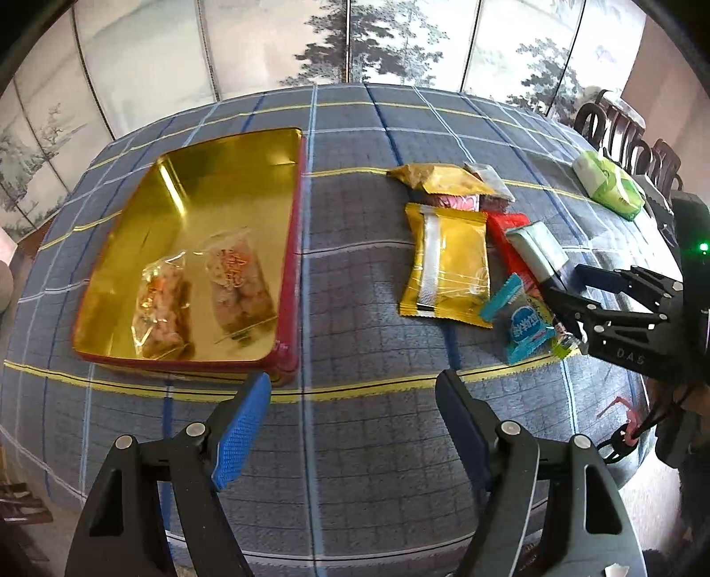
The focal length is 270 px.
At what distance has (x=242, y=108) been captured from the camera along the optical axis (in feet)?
1.237

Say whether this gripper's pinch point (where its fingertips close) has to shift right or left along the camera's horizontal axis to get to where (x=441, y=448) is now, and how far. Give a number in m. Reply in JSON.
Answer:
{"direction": "right", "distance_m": 0.053}

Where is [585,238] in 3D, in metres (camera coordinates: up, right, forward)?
(0.080, 0.292, 0.245)

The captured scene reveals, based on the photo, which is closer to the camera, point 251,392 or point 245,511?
point 251,392

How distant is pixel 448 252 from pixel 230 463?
0.616 feet

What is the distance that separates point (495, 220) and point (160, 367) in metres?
0.287

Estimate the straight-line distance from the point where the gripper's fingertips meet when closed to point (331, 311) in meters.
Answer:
0.069

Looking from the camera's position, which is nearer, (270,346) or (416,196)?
(270,346)

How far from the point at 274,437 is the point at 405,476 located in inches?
3.27

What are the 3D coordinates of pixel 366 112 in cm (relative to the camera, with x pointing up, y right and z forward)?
(29.6, 2.0, 35.3)

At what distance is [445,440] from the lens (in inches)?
5.71

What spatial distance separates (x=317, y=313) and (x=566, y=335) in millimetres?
193

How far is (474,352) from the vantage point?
179 millimetres

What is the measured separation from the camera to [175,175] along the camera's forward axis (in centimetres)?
24.8

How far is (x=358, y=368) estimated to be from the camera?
0.563ft

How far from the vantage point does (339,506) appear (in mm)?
127

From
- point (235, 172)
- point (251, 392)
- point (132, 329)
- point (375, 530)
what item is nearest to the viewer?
point (251, 392)

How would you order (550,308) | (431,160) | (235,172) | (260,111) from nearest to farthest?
(550,308) → (235,172) → (431,160) → (260,111)

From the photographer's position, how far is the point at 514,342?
0.568 ft

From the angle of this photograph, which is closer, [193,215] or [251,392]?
[251,392]

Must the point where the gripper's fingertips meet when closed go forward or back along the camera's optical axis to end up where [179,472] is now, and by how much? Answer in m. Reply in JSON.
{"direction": "back", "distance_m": 0.082}

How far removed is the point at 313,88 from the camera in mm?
421

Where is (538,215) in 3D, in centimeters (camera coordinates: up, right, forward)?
(10.2, 21.8, 25.6)

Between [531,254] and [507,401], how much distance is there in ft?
0.387

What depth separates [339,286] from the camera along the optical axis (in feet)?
0.660

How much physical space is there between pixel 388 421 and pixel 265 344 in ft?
0.316

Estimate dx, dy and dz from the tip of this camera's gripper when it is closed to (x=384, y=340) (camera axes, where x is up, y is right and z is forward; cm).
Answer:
(0.9, 2.1, 4.9)
